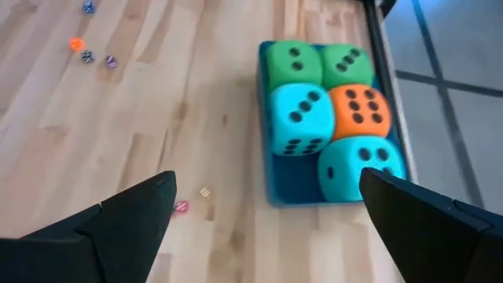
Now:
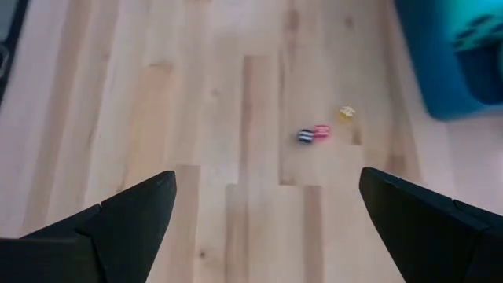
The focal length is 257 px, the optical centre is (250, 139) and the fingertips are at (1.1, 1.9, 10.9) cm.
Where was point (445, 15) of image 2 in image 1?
[274, 133]
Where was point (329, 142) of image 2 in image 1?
[187, 217]
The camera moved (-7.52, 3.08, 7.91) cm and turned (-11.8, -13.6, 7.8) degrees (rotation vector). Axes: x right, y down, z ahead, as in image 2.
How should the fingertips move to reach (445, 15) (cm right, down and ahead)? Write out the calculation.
In image 1: (274, 133)
Lens distortion: small
Without the rotation = (274, 133) rotated by (11.8, 13.6, -7.8) degrees = (335, 69)
Parallax in x = 335 - 445 = -110 px
Pixels from centre = 335 - 250 = 85 px
Depth = (focal length × move right - pixels from centre × move ahead) / parallax = (257 × (-7.52) - 85 × 7.91) / (-110) = (-1932.64 - 672.35) / (-110) = -2604.99 / (-110) = 23.7 cm
Right of the camera ≈ 18.3 cm
Down from the camera ≈ -11.6 cm
Offset = (right, down, depth) - fingertips = (18.3, -11.6, 23.7) - (1.1, 1.9, 10.9) = (17.2, -13.5, 12.8) cm
Between the fingers? no
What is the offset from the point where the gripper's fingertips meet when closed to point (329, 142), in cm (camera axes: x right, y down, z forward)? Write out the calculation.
In image 1: (187, 217)
Lens distortion: small
Without the rotation = (187, 217) rotated by (11.8, 13.6, -7.8) degrees = (257, 164)
Parallax in x = 257 - 329 = -72 px
Pixels from centre = 257 - 250 = 7 px
Depth = (focal length × move right - pixels from centre × move ahead) / parallax = (257 × (-7.52) - 7 × 7.91) / (-72) = (-1932.64 - 55.37) / (-72) = -1988.01 / (-72) = 27.6 cm
Right of the camera = (x - centre x) × depth / focal length = (329 - 250) × 27.6 / 257 = 8.5 cm
Down from the camera = (y - centre y) × depth / focal length = (142 - 139) × 27.6 / 257 = 0.3 cm
Offset = (right, down, depth) - fingertips = (8.5, 0.3, 27.6) - (1.1, 1.9, 10.9) = (7.4, -1.6, 16.7) cm
Between the fingers? no
